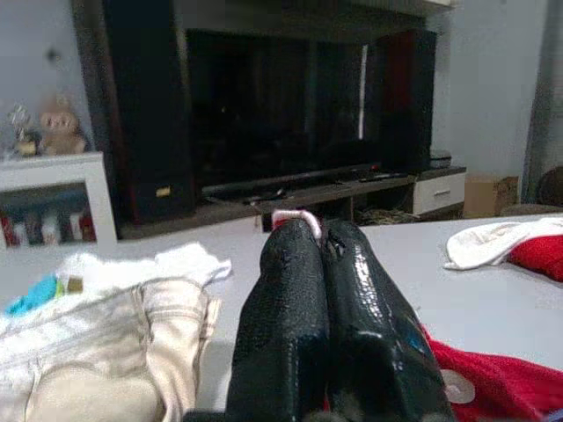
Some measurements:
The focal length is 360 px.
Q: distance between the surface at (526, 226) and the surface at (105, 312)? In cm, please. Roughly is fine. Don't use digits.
sixty-four centimetres
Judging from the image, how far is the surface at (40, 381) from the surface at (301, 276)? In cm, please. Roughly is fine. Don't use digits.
twenty-eight centimetres
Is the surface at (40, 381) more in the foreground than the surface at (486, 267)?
yes
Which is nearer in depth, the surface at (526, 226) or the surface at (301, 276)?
the surface at (301, 276)
